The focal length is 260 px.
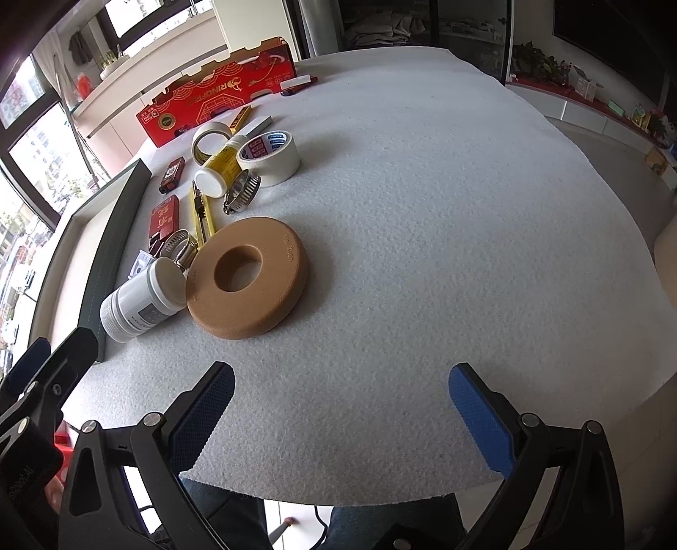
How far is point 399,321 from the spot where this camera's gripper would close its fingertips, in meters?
0.036

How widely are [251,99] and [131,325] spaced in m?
0.404

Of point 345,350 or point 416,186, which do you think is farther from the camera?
point 416,186

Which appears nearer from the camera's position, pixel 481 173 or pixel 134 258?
pixel 481 173

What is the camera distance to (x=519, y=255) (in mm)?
142

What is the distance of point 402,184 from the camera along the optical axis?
0.184m

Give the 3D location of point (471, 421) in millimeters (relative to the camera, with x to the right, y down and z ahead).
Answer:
(50, 51, 83)

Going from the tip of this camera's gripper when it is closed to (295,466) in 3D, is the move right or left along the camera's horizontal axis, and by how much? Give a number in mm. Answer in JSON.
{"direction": "left", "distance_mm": 24}

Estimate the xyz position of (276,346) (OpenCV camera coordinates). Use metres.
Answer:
(-0.036, 0.032, 0.139)

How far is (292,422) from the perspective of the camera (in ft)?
0.386

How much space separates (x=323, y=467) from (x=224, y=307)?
0.101m

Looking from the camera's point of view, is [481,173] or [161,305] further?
[481,173]

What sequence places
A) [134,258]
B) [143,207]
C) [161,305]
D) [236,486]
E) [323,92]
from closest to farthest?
[236,486] < [161,305] < [134,258] < [143,207] < [323,92]

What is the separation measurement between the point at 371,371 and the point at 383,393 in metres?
0.013

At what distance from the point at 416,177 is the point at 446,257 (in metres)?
0.077

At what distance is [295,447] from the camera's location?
111mm

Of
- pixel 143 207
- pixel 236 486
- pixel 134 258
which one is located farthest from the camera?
pixel 143 207

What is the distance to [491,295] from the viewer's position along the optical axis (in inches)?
5.26

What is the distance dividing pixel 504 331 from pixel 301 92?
0.416 m

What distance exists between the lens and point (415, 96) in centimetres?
26.3

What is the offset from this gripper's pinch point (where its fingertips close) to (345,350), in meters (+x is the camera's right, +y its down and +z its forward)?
(0.001, -0.004, 0.003)

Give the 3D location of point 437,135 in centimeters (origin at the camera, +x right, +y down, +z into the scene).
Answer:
(9.4, -15.1, 21.2)

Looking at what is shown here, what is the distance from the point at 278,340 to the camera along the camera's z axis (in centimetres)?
14.1

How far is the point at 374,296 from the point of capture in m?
0.145

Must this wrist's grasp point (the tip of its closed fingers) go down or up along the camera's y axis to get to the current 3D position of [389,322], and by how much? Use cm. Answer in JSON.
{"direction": "up", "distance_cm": 1.9}

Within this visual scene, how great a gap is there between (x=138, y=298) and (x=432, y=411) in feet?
0.601

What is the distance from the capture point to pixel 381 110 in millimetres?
250
